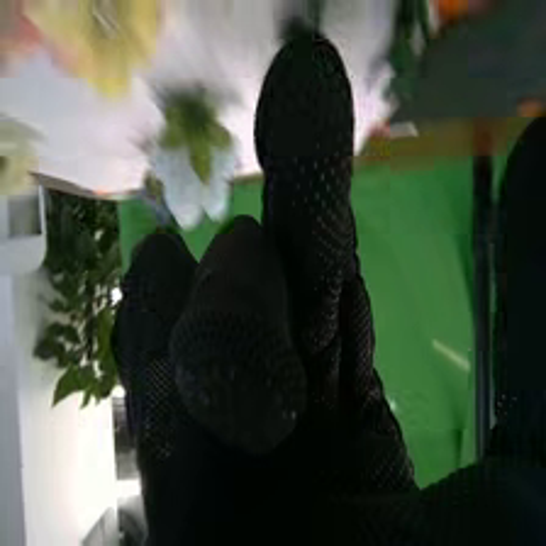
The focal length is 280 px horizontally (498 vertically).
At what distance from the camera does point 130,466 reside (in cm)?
338.5

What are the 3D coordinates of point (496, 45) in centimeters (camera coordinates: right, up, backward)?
(10.4, 6.0, -12.8)

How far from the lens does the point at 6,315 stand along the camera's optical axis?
2.139 metres

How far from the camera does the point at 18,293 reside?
2153 mm

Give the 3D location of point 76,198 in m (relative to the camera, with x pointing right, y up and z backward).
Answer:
(-1.704, 0.349, -2.339)

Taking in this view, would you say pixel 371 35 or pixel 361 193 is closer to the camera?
pixel 371 35

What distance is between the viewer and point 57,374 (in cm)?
247.4

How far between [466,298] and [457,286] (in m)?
0.052

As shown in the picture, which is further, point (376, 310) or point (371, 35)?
point (376, 310)

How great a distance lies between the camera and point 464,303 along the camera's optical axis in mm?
1123

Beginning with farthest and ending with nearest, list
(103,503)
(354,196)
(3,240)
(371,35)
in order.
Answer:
(103,503)
(3,240)
(354,196)
(371,35)

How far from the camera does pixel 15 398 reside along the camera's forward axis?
7.096 ft

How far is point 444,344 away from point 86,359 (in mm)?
2805

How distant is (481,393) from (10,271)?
9.343 ft

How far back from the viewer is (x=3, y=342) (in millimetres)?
2145

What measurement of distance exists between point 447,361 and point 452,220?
0.326 m

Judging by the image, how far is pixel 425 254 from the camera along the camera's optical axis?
1106mm
